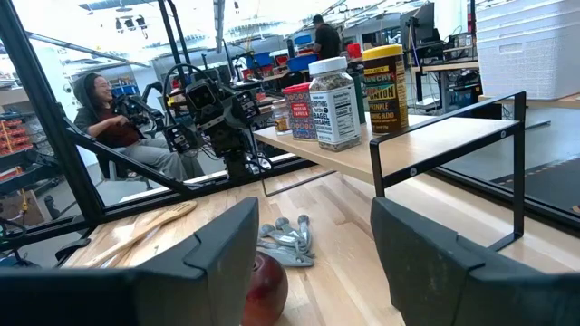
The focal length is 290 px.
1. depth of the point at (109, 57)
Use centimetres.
392.6 centimetres
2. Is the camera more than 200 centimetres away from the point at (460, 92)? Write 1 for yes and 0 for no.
1
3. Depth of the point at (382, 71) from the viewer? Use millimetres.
374 millimetres
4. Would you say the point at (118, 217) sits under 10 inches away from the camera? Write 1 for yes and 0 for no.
0
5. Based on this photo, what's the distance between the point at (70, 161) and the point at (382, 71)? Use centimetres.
70.4 centimetres
